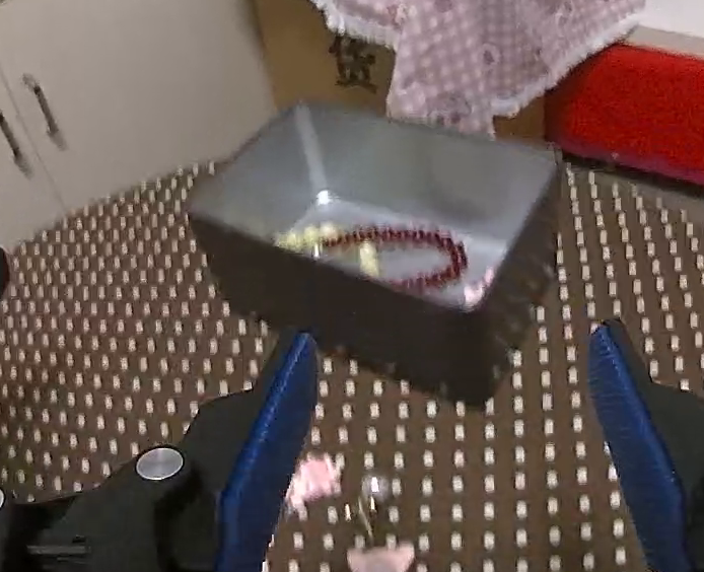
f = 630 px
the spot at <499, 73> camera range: 37.3 inches
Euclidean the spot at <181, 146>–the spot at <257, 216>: 33.6 inches
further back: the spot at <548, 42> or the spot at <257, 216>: the spot at <548, 42>
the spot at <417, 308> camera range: 8.8 inches
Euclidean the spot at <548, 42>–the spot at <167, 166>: 28.7 inches
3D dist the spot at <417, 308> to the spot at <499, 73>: 32.7 inches
